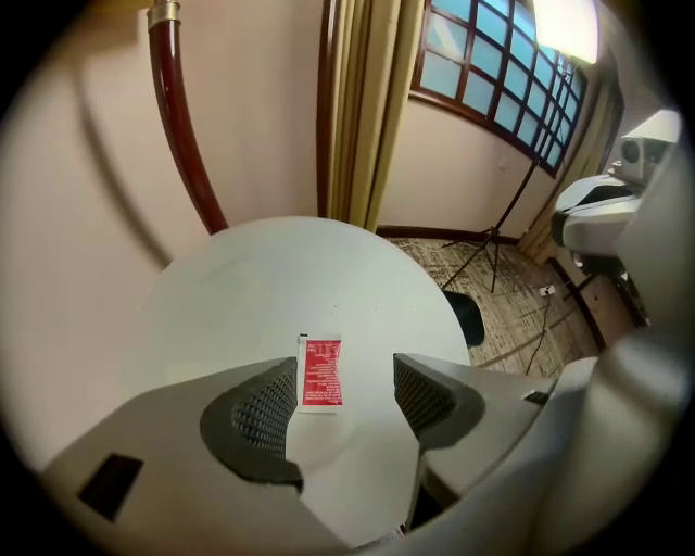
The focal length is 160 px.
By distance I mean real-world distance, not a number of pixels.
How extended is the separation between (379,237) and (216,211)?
0.436 metres

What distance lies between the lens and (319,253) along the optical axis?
0.809 ft

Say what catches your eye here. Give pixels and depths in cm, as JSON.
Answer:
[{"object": "red packet", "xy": [320, 373], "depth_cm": 14.2}]

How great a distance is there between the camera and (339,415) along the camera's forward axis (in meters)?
0.118

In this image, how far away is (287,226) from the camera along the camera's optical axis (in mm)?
286

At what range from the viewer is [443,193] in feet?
3.238

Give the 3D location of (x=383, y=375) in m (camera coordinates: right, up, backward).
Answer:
(0.040, -0.100, -0.146)

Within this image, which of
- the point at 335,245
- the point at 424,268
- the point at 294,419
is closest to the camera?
the point at 294,419

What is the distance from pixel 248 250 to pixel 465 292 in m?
1.226

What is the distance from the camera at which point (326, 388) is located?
0.133 m

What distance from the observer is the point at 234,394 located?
0.044 metres

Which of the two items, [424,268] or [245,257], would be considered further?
[424,268]

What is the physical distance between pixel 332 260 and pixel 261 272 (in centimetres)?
10.3

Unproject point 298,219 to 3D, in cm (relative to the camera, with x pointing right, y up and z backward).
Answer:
(-9.0, 10.8, -30.5)

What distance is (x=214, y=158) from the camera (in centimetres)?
46.7

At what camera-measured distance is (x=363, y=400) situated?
5.06 inches

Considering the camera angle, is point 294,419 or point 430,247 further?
point 430,247

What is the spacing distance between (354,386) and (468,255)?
154.5 centimetres
